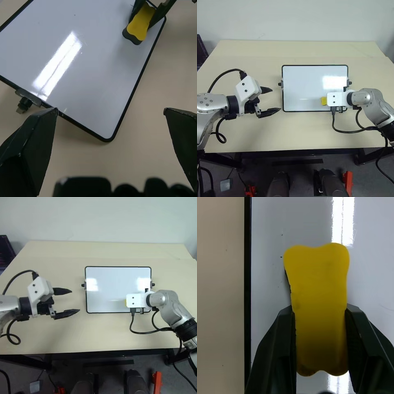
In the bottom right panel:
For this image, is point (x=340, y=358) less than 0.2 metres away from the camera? Yes
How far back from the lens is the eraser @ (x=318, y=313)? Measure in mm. Approximately 82 millimetres
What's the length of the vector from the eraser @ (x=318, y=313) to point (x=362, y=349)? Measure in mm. Approximately 27 millimetres
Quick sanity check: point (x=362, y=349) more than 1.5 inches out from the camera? Yes
